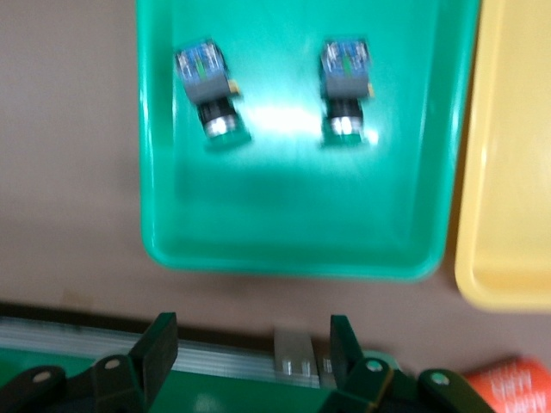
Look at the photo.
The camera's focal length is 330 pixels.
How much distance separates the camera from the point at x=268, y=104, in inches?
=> 11.0 in
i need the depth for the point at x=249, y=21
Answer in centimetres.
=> 26.7 cm
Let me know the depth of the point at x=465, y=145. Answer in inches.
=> 10.2 in
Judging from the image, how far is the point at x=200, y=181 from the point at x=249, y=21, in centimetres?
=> 13.7 cm
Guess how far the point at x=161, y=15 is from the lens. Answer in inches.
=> 10.1 in
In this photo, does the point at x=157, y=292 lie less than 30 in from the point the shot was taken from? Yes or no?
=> yes
